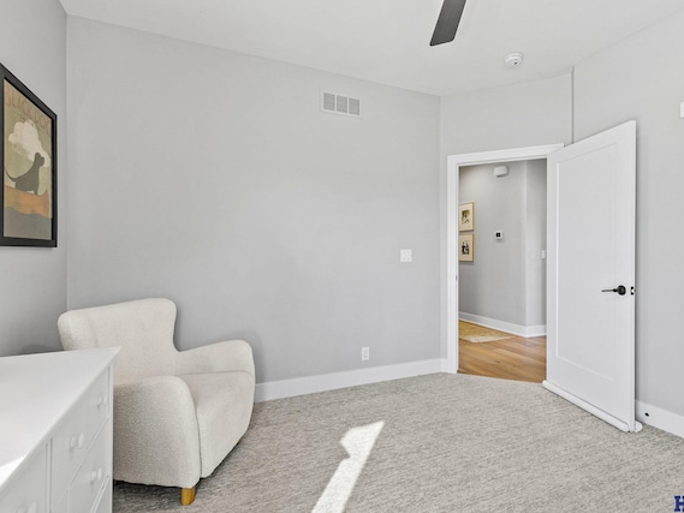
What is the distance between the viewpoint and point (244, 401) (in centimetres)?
218

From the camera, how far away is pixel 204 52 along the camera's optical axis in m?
2.78

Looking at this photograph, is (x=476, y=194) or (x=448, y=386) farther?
(x=476, y=194)

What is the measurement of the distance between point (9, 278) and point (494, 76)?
3.49 meters

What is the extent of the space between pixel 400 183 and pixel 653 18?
197 cm

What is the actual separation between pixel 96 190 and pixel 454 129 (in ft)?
9.54

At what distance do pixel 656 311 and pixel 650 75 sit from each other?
1527mm

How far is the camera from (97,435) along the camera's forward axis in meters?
1.33

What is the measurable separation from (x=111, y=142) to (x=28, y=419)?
2126 mm

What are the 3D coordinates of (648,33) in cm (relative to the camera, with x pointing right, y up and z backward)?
(199, 145, -248)

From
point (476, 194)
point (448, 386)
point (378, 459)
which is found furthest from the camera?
point (476, 194)

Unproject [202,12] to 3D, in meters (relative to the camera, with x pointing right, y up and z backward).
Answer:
(-0.85, 1.49, -2.42)

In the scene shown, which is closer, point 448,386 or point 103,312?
point 103,312

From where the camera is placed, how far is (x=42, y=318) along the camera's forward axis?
211cm

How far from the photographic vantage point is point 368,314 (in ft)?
11.0

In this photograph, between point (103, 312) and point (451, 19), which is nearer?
point (451, 19)

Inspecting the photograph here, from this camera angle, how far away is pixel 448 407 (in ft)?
9.16

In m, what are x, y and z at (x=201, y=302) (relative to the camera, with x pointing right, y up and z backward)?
(-0.99, -0.32, -2.78)

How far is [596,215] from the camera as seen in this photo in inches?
107

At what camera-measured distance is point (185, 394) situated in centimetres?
174

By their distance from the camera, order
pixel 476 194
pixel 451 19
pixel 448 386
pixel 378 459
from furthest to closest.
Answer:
pixel 476 194, pixel 448 386, pixel 378 459, pixel 451 19

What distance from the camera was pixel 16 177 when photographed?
179 cm

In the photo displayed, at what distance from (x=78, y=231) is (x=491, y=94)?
338 cm
